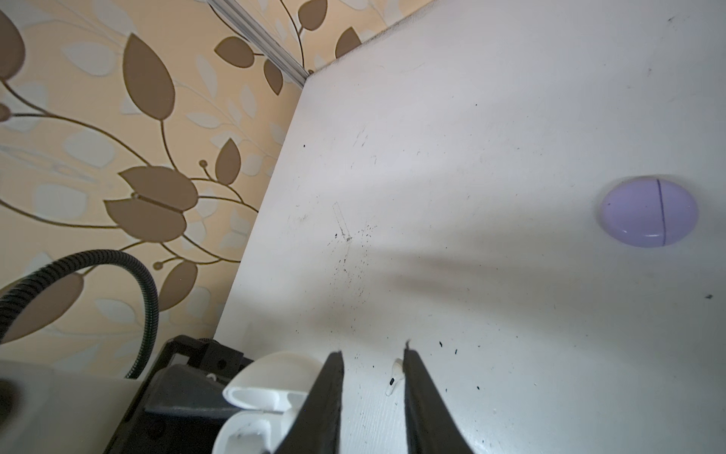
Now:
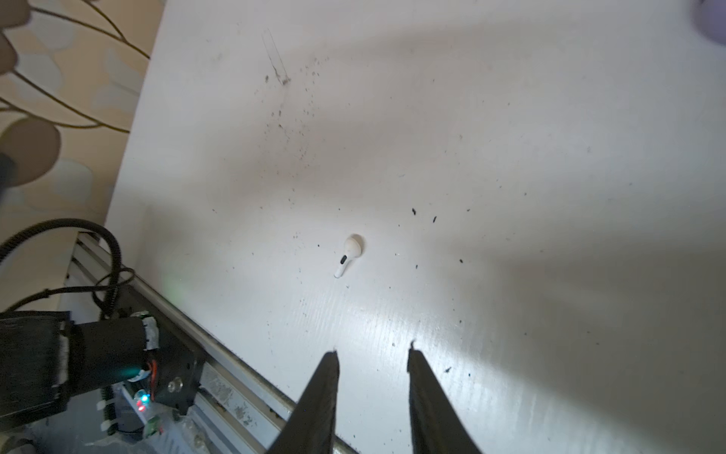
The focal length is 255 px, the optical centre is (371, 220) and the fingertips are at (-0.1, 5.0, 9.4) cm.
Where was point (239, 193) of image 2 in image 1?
[315, 318]
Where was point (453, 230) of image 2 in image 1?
[470, 363]
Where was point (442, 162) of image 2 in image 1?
[458, 307]
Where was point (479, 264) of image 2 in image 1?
[491, 392]
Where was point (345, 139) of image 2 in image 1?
[390, 284]
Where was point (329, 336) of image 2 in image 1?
[383, 448]
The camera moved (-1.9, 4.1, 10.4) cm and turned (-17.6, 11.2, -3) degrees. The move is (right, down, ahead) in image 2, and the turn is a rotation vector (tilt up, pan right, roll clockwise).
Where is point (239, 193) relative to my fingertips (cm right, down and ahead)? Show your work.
Match in image 1: (315, 318)
Lens distortion: small, but non-square pixels can throw off triangulation
Depth by eye ≈ 27.8 cm
Right of the camera ≈ -14.6 cm
Down from the camera ≈ -2.7 cm
Offset = (right, down, depth) − fingertips = (-14.6, -2.7, 27.8) − (-0.1, 5.0, 9.4) = (-14.5, -7.7, 18.4) cm
Between the fingers? no
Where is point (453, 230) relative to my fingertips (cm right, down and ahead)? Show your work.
Match in image 1: (470, 363)
Lens distortion: small
Corrected for the turn = (470, 363) rotated by (17.6, -11.2, 3) degrees = (404, 271)
Parallax in x = 404 − 453 = -49 px
Pixels from centre = 404 − 371 = 33 px
Depth = (focal length × move right − pixels from centre × move ahead) / parallax = (255 × (-1.9) − 33 × 10.4) / (-49) = (-484.5 − 343.2) / (-49) = -827.7 / (-49) = 16.9 cm
Right of the camera = (x − centre x) × depth / focal length = (453 − 371) × 16.9 / 255 = 5.4 cm
Down from the camera = (y − centre y) × depth / focal length = (230 − 220) × 16.9 / 255 = 0.7 cm
Offset = (right, down, depth) − fingertips = (5.4, 0.7, 16.9) − (-0.1, 5.0, 9.4) = (5.5, -4.3, 7.5) cm
Between the fingers? no
